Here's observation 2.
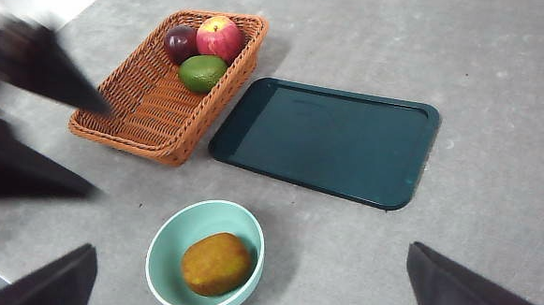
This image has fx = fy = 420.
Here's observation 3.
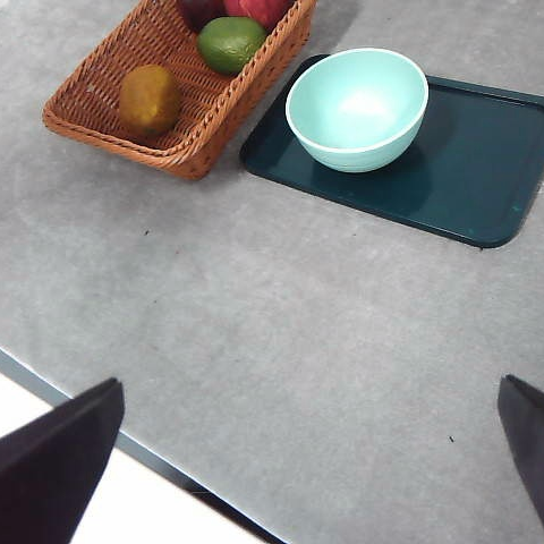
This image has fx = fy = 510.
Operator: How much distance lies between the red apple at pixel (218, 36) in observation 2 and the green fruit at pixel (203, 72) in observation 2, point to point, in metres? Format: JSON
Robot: {"value_m": 0.062}
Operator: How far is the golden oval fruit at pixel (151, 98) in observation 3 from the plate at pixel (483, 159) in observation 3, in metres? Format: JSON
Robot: {"value_m": 0.313}
